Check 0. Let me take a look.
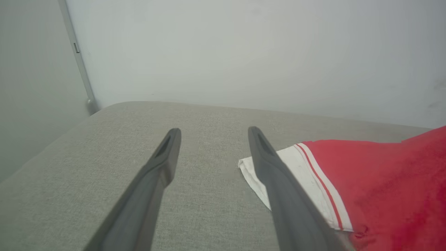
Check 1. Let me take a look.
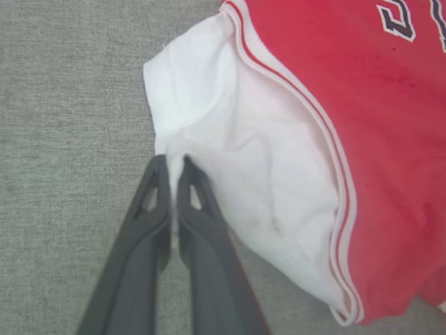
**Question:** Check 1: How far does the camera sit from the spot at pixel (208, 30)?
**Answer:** 169 millimeters

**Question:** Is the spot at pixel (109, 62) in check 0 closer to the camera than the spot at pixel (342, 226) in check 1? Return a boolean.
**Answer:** False

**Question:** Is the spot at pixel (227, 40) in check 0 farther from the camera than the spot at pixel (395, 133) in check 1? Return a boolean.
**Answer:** True

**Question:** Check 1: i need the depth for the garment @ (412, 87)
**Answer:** 202 millimeters

